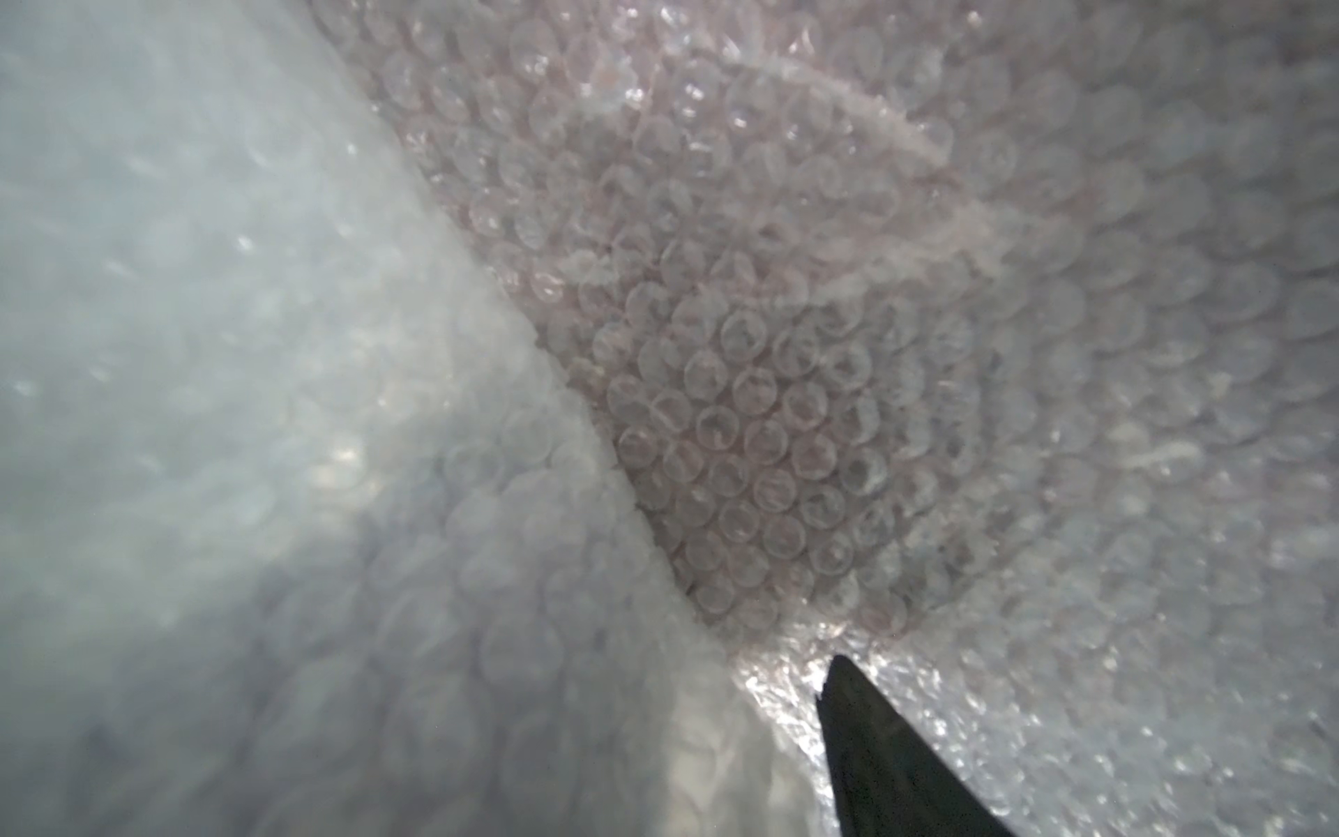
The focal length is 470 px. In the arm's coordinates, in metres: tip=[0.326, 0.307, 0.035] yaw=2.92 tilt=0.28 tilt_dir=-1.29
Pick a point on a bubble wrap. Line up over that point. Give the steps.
Bubble wrap: pixel (913, 263)
Going straight down, the gripper lands at: (670, 626)
Error right in the picture ≈ 0.044 m
Error up in the picture ≈ 0.076 m
Picture right, in the arm's axes = (cos(yaw), sin(yaw)) = (cos(2.92), sin(2.92)) = (-0.976, 0.220)
Picture up, in the arm's axes = (-sin(yaw), cos(yaw)) = (-0.220, -0.976)
Move = error right * picture right + error up * picture up = 0.044 * (-0.976, 0.220) + 0.076 * (-0.220, -0.976) = (-0.060, -0.064) m
Target = tip + move = (0.326, 0.307) + (-0.060, -0.064) = (0.266, 0.243) m
Distance to move = sqrt((-0.060)^2 + (-0.064)^2) = 0.088 m
Lined up before moving (within 0.02 m)? 0.088 >= 0.02, so no
